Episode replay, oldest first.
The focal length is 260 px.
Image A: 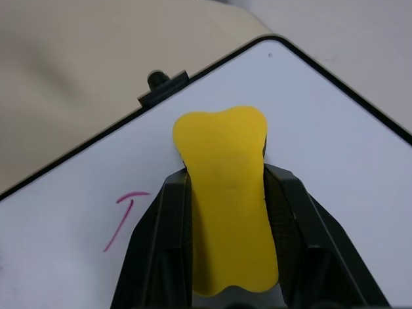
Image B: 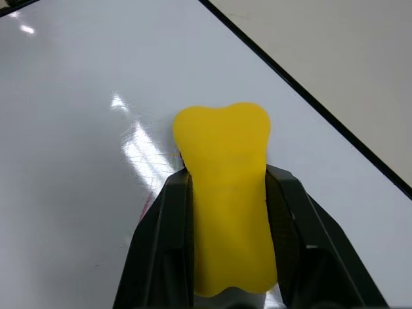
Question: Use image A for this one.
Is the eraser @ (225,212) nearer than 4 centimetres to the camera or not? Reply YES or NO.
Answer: NO

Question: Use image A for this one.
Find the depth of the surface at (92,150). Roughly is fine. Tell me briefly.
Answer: Somewhere near 13 centimetres.

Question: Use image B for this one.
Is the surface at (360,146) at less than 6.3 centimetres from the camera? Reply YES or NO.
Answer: NO

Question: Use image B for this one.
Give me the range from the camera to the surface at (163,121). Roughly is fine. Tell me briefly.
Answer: Depth: 12 centimetres.

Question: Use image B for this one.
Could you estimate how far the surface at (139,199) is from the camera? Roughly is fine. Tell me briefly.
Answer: I'd say 11 centimetres.

